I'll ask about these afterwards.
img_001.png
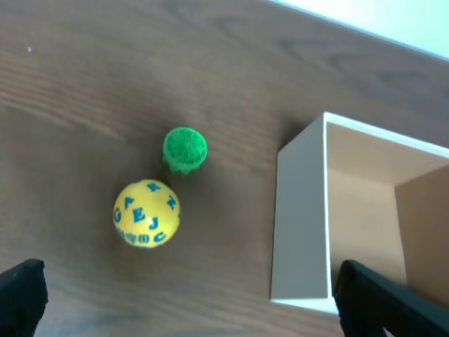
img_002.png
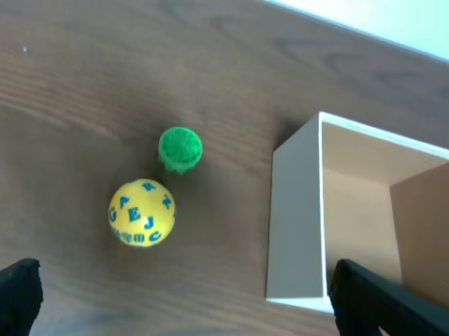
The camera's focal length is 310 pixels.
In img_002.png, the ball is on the left.
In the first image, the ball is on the left.
